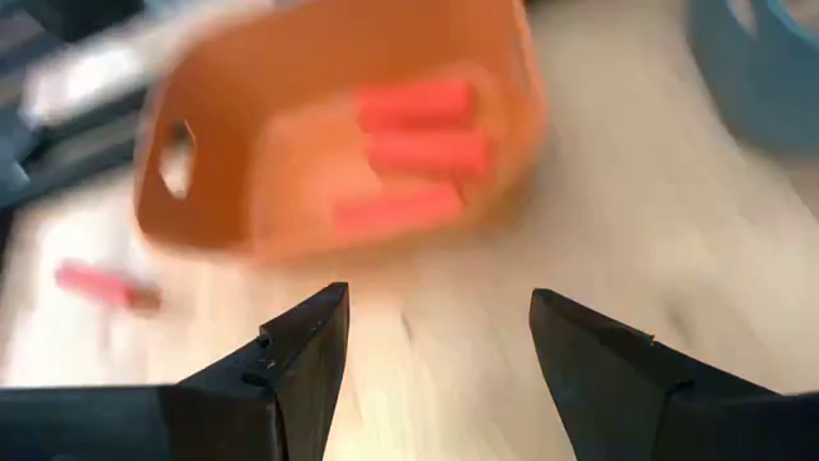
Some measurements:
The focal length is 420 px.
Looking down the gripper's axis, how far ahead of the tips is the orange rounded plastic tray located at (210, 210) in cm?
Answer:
14
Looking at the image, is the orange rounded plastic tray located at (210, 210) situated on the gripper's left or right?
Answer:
left
